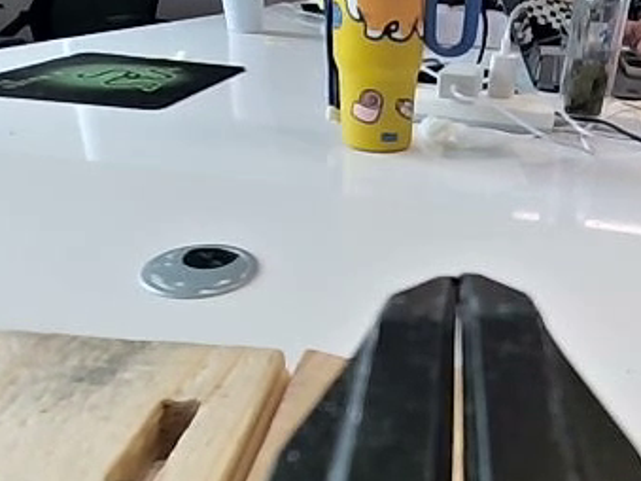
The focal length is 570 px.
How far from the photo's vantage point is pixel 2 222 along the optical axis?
0.402 metres

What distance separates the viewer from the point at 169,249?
1.200 feet

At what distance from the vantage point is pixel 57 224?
0.398 meters

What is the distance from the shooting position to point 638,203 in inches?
16.90

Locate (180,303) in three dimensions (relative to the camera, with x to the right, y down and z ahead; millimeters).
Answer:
(-68, 32, 307)

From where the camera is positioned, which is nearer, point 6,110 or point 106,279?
point 106,279

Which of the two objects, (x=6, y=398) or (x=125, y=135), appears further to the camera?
(x=125, y=135)

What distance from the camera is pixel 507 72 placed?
62.6cm

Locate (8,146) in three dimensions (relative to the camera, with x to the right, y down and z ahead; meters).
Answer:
(-0.247, -0.074, 0.540)

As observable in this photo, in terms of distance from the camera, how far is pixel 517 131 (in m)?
0.592

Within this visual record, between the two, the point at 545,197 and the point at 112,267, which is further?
the point at 545,197

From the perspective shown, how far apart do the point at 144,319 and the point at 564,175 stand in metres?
0.369

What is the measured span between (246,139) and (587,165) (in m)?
0.323

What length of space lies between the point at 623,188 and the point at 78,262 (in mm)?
408

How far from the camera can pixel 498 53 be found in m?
0.624

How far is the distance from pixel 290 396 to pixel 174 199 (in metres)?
0.261

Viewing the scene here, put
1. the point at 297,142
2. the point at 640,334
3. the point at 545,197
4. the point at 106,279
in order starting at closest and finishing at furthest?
1. the point at 640,334
2. the point at 106,279
3. the point at 545,197
4. the point at 297,142

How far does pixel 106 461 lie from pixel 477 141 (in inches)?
18.79

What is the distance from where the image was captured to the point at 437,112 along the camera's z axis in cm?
61.4

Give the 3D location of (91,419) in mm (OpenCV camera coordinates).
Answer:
(-70, 56, 197)

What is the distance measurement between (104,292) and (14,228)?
108mm

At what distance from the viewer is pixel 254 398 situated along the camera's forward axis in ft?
0.660

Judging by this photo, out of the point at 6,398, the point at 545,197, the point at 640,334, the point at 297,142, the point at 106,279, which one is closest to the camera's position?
the point at 6,398
